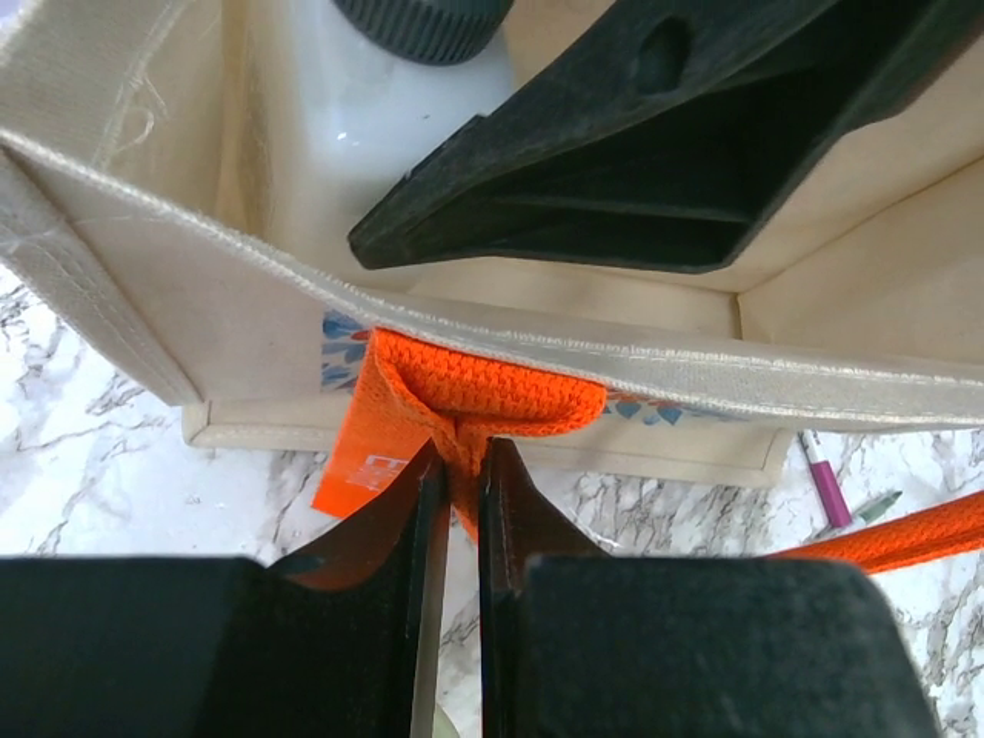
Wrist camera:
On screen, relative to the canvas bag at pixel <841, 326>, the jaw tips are lower.
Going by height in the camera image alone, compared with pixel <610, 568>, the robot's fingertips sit higher.
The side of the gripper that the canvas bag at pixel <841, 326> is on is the right.
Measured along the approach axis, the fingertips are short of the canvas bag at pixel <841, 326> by 5 inches.
